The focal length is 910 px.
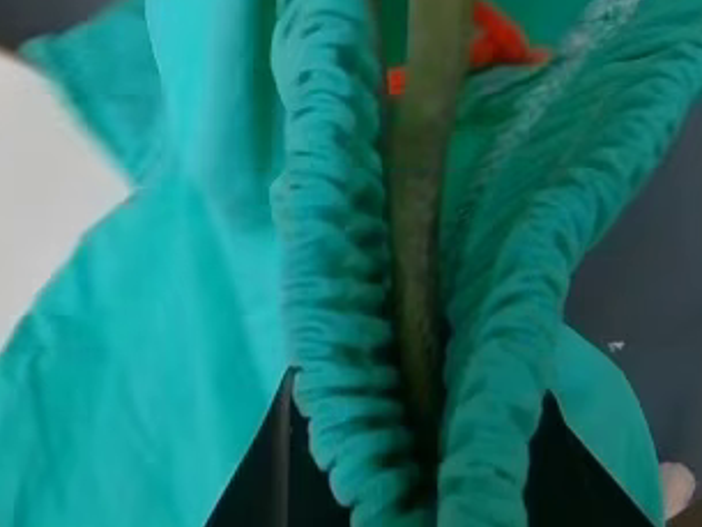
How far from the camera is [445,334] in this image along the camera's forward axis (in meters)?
0.07

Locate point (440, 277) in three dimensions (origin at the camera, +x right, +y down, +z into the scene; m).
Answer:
(0.007, 0.001, 0.072)

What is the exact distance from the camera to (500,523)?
0.204 feet

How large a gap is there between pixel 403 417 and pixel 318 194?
0.71 inches

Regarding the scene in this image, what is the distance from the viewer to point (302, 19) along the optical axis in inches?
2.96

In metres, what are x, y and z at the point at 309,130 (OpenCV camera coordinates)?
(-0.003, -0.010, 0.071)

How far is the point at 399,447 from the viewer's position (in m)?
0.07

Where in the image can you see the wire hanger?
(431, 26)

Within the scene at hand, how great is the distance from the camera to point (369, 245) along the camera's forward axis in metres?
0.07

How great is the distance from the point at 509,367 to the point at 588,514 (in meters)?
0.01

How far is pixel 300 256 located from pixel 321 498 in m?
0.02

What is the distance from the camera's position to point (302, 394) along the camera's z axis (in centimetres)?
6.6

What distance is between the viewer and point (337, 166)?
7.0 centimetres

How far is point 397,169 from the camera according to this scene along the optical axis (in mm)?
74
